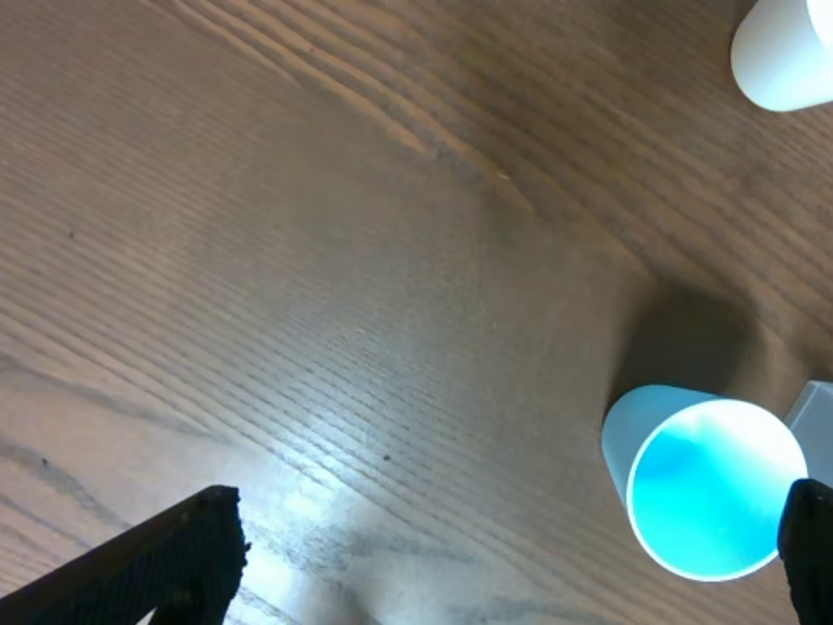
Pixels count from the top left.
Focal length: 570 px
In the image from the wrist camera, what shift lines the gripper up on the cup at pixel 821,51 in centimetres?
=> It needs 12.9 cm to the right and 6.8 cm up.
